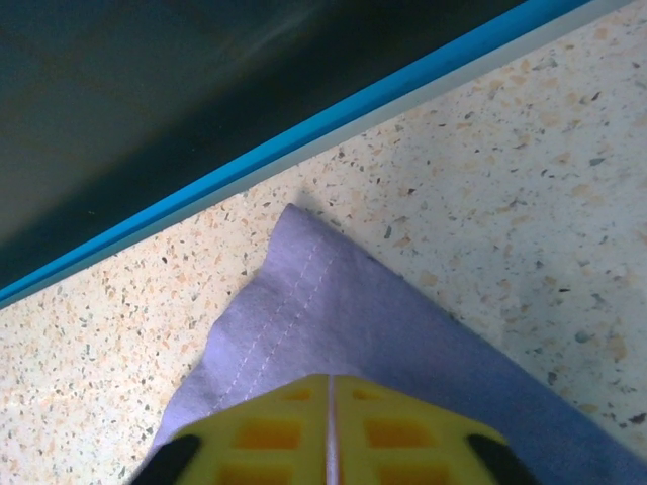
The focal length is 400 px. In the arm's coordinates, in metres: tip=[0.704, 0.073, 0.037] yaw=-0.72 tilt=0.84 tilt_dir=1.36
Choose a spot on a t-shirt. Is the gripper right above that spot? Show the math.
T-shirt: at (334, 312)
Spot straight below the gripper: (356, 388)
Offset right in the image ~ -0.006 m
Offset up in the image ~ 0.020 m
Image right, in the arm's axes = (cos(yaw), sin(yaw)) = (cos(-0.72), sin(-0.72)) = (0.752, -0.659)
Image up, in the arm's axes = (-sin(yaw), cos(yaw)) = (0.659, 0.752)
Move = offset right * image right + offset up * image up = -0.006 * (0.752, -0.659) + 0.020 * (0.659, 0.752) = (0.009, 0.019) m
Goal = tip + move = (0.704, 0.073) + (0.009, 0.019) = (0.713, 0.092) m
Length of the move = sqrt(0.009**2 + 0.019**2) = 0.021 m
Lined up (within 0.02 m)? 0.021 >= 0.02, so no
